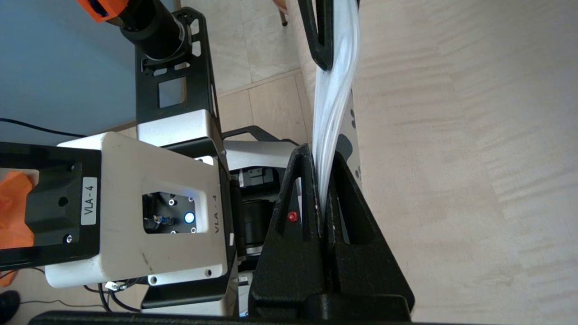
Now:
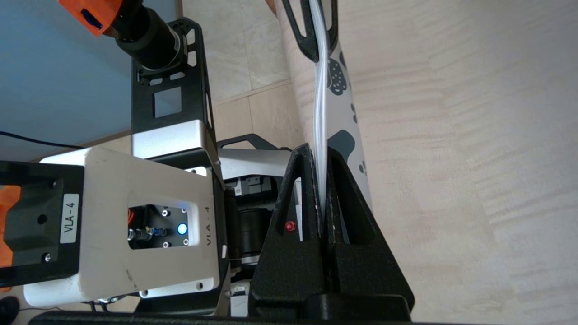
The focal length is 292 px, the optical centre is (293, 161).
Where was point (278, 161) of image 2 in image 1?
[281, 152]
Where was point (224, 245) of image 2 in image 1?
[231, 233]
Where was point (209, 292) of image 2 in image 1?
[218, 279]
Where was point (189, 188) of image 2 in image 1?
[198, 176]
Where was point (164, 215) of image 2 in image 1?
[171, 204]
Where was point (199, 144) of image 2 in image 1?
[205, 134]
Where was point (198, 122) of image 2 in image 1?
[203, 111]
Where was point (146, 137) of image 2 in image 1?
[151, 127]
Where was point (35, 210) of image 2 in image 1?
[56, 193]
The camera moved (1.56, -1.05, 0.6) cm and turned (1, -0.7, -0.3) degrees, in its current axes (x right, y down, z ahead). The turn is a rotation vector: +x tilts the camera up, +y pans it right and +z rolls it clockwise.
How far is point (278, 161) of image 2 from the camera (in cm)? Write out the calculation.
Match in image 1: (281, 152)
Lens distortion: small
With the camera's turn undone = (281, 152) rotated by (-1, 0.7, 0.3) degrees = (285, 157)
Shift in x = 285 - 278 = 7 px, too small to triangulate
Depth by eye ≈ 84.6 cm
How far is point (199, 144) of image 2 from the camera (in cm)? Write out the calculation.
Match in image 1: (205, 134)
Lens distortion: small
With the camera's turn undone = (205, 134) rotated by (-1, 0.7, 0.3) degrees = (209, 139)
Shift in x = 209 - 199 = 10 px
Pixels from centre = 209 - 293 = -84 px
Depth = (focal length * move right - pixels from centre * move ahead) / shift = (292 * 1.56 - (-84) * 0.6) / 10 = (455.52 - (-50.4)) / 10 = 505.92 / 10 = 50.6 cm
